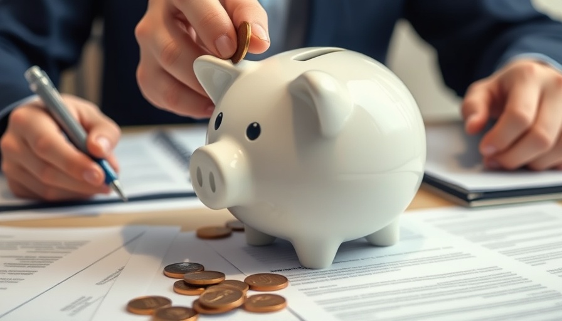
range to the silver pen at pixel (68, 122):
63.6cm
viewer distance to the gold coin at pixel (222, 298):
44.7cm
Euclidean the white ceramic piggy bank at pixel (310, 149)–the silver pen at pixel (68, 122):
24.2cm
the white ceramic piggy bank at pixel (310, 149) range from camera:
46.2cm
range offset the spot at (490, 0) behind the spot at (409, 111):
42.0cm
camera range to the spot at (209, 153):
46.9cm
